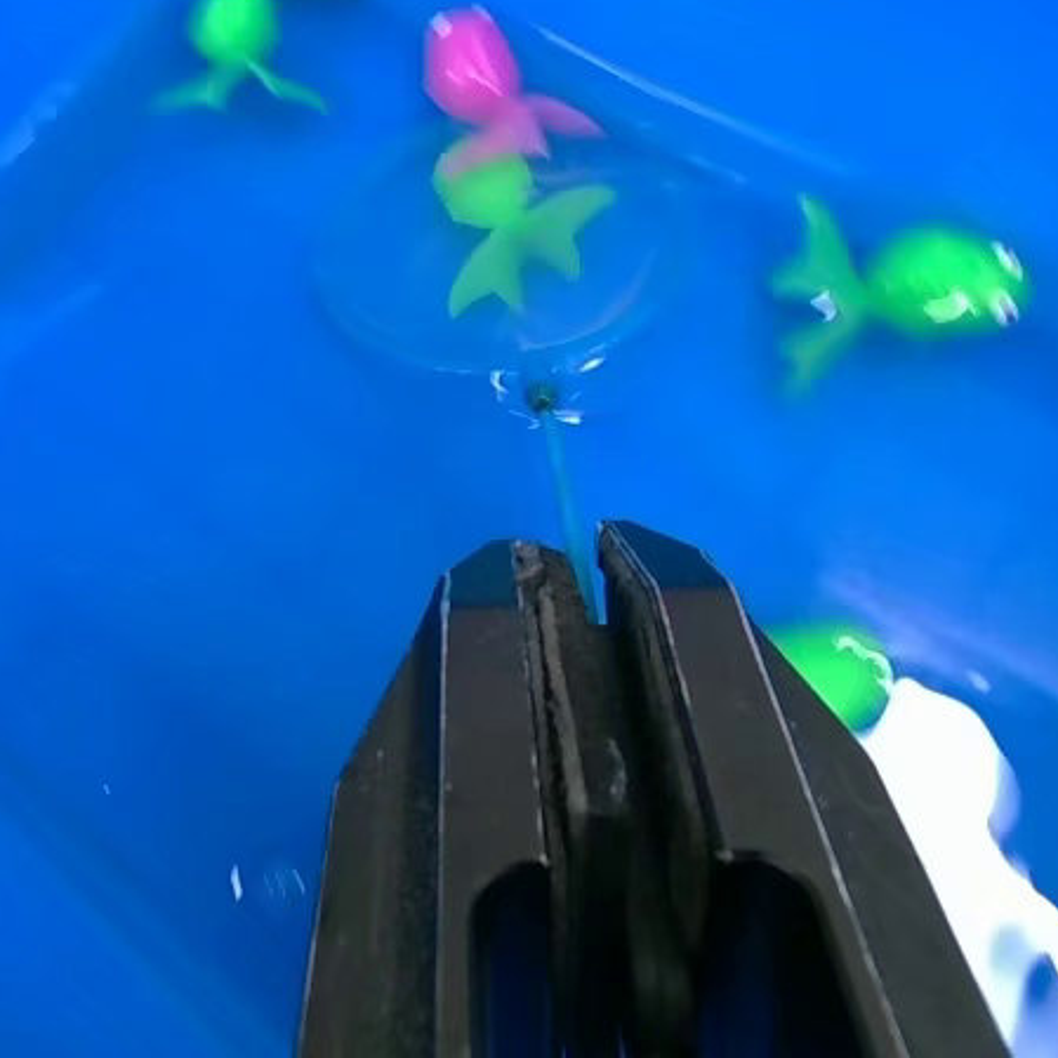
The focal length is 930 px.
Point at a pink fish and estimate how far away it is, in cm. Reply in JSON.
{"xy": [472, 62], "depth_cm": 16.4}
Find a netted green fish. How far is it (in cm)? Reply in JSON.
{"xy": [512, 220], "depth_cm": 16.4}
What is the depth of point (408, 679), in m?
0.069
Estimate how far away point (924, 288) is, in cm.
13.8
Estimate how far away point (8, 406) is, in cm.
17.8
